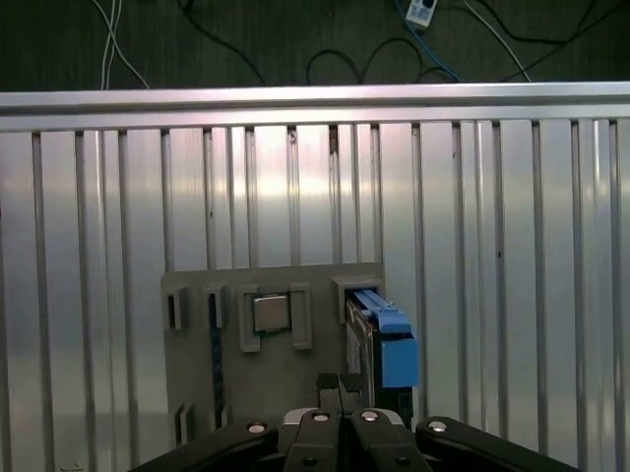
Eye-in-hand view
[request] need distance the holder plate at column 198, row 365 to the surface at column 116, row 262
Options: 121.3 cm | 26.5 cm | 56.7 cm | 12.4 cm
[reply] 12.4 cm
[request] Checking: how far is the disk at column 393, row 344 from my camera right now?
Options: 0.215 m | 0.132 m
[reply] 0.215 m
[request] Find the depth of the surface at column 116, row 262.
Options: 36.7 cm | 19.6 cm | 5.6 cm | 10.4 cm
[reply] 36.7 cm
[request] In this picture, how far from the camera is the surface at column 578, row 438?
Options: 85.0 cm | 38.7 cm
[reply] 38.7 cm
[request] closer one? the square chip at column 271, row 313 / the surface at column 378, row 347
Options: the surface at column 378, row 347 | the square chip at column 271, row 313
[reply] the surface at column 378, row 347
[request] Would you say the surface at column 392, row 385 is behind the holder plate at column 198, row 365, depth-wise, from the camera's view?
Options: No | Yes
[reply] No
